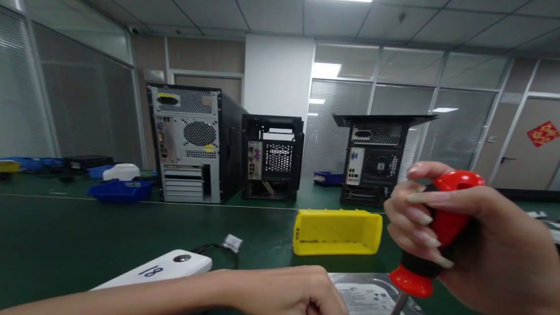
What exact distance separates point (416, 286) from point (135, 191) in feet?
2.418

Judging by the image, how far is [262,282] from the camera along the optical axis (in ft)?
0.500

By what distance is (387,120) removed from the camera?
624 millimetres

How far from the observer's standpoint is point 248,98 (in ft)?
10.919

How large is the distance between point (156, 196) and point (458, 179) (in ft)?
2.462

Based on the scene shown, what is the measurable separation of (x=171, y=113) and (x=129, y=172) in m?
0.539

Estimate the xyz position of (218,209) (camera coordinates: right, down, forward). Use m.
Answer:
(-0.191, 0.216, 0.654)

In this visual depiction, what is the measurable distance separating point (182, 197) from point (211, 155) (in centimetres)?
20.1

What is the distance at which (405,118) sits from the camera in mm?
614

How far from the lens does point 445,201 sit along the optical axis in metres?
0.095

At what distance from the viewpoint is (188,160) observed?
2.090 feet

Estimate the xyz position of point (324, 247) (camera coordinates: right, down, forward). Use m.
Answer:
(0.078, 0.210, 0.335)

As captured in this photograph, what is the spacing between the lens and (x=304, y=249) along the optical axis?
32.4 centimetres

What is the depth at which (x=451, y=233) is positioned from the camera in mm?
100

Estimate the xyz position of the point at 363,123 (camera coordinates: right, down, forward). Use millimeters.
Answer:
(258, -139, 646)

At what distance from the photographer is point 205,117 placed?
61.8 cm
